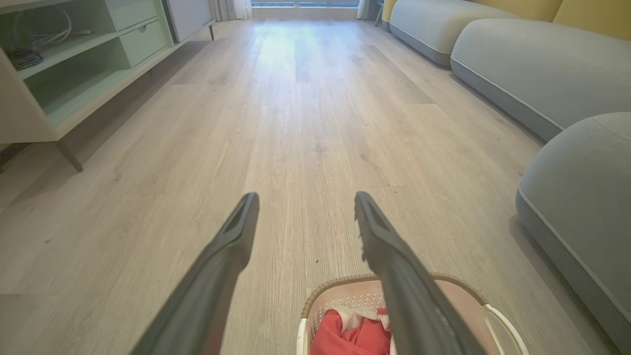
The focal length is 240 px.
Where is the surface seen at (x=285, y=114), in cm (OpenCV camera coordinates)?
(-13.6, -27.0, 116.1)

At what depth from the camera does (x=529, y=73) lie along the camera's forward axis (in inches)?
39.68

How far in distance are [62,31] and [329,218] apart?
47.01 inches

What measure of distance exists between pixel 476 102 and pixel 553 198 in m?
0.957

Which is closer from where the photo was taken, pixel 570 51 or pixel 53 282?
pixel 53 282

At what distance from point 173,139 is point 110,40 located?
0.508 m

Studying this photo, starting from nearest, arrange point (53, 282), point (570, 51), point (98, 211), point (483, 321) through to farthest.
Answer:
1. point (483, 321)
2. point (53, 282)
3. point (98, 211)
4. point (570, 51)

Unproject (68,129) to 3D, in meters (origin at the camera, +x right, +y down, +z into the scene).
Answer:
(-0.781, -0.132, 0.737)

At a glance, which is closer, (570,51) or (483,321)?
(483,321)

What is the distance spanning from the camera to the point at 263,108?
1.206m

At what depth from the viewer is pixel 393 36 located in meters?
2.494

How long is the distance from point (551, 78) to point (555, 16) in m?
1.003

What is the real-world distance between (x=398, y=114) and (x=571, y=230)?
82.6 centimetres

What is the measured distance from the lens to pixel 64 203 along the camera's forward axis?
28.17 inches

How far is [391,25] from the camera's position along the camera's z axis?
2.483m

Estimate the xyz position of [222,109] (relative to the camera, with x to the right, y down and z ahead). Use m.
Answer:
(-0.451, -0.302, 1.188)

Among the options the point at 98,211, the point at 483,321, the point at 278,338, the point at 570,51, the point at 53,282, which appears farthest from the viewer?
the point at 570,51

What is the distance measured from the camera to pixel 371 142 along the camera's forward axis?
3.245ft

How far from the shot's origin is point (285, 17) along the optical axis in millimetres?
3283

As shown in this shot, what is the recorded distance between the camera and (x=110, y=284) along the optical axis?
0.536 m

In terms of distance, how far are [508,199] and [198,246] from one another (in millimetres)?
930

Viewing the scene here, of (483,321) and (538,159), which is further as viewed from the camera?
(538,159)

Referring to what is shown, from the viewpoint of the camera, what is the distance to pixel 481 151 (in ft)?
3.092
